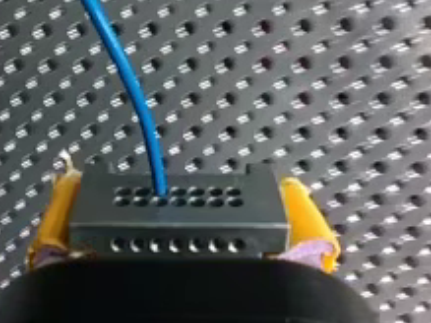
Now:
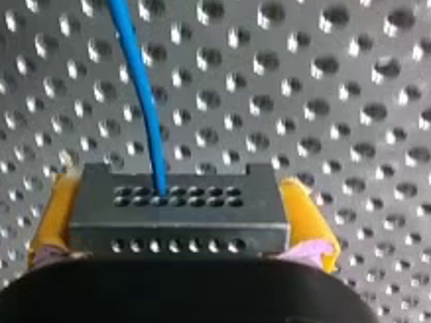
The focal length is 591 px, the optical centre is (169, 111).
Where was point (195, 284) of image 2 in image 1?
on the gripper
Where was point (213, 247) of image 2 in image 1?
moved
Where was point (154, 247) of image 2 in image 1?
moved
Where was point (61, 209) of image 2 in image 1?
on the gripper
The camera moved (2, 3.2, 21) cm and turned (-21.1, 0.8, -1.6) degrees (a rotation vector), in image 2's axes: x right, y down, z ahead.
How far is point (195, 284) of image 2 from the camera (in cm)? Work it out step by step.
Match in image 1: it moves with the camera, so can't triangulate
Estimated depth ≈ 8.1 cm
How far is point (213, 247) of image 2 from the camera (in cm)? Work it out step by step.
Match in image 1: it moved, so can't triangulate
Estimated depth ≈ 11.0 cm
